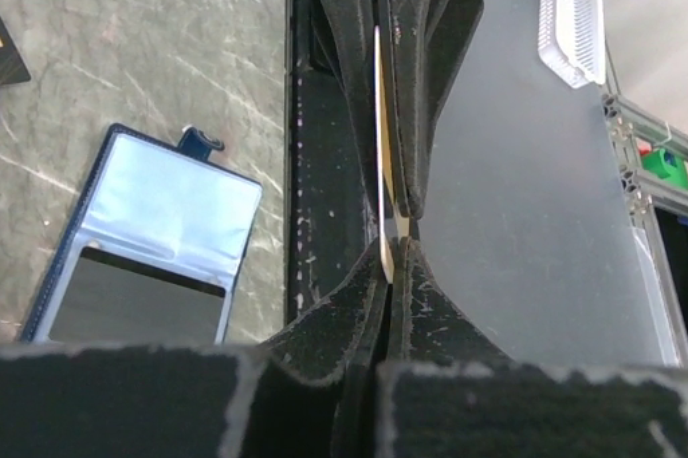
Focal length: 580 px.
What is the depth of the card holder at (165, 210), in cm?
32.8
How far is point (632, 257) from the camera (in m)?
0.742
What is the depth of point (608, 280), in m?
0.683
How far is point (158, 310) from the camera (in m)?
0.331
